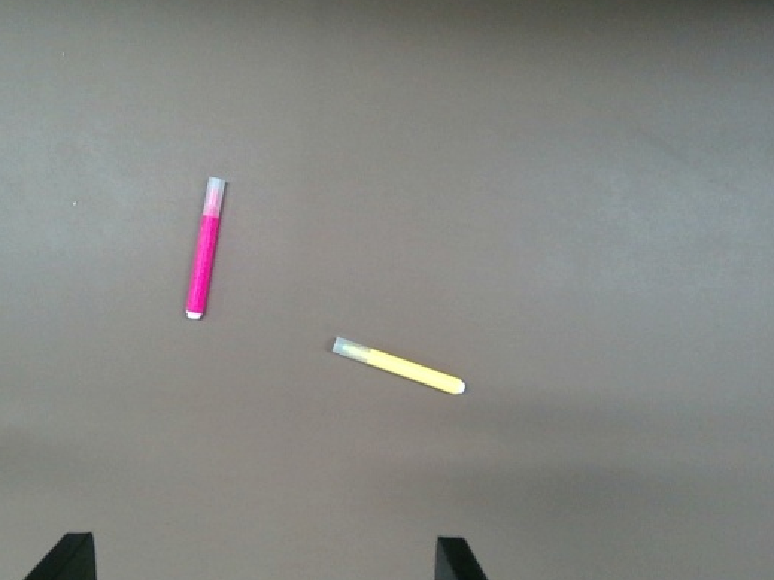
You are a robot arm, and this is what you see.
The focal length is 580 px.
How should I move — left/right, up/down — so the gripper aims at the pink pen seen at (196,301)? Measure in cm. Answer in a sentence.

The lateral and vertical move bringing the gripper in line with the pink pen seen at (196,301) is 9.5 centimetres left and 5.1 centimetres up.

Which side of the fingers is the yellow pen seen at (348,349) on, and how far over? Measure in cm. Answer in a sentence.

The left/right gap between the gripper fingers and the yellow pen seen at (348,349) measures 5.1 centimetres right.

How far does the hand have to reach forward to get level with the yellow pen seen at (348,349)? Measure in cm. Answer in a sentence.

In the gripper's forward direction, the gap from the tips to the yellow pen seen at (348,349) measures 40.1 centimetres.

